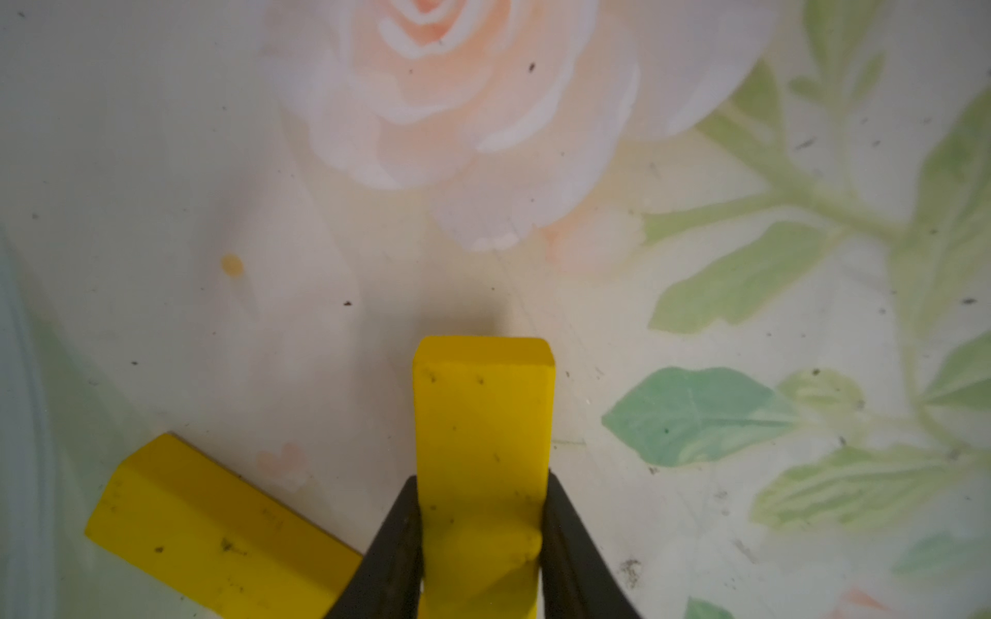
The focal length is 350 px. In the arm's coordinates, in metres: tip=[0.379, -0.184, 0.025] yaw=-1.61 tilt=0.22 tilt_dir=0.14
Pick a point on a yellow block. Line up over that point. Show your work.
Yellow block: at (483, 381)
Where the gripper would land: (484, 495)
Gap right in the image ≈ 0.000 m
Gap up in the image ≈ 0.039 m
Image right, in the arm's axes = (cos(yaw), sin(yaw)) = (cos(-1.61), sin(-1.61)) = (-0.039, -0.999)
Image up, in the arm's axes = (-sin(yaw), cos(yaw)) = (0.999, -0.039)
Move = gap right × image right + gap up × image up = 0.000 × (-0.039, -0.999) + 0.039 × (0.999, -0.039) = (0.039, -0.002) m
Target = tip + move = (0.379, -0.184) + (0.039, -0.002) = (0.418, -0.186) m
Length of the move = √(0.039² + (-0.002)²) = 0.039 m
Lined up to begin with (within 0.02 m)? 0.039 ≥ 0.02, so no
